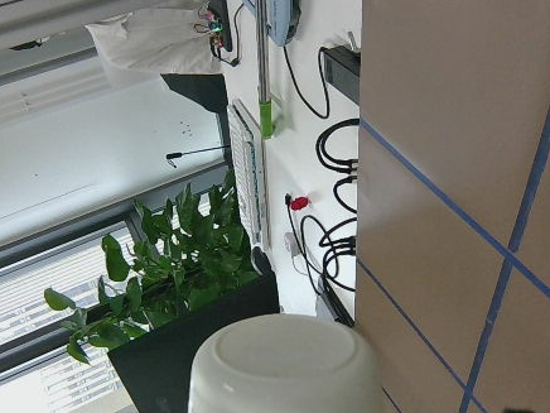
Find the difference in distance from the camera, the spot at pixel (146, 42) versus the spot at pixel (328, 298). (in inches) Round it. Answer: 10 in
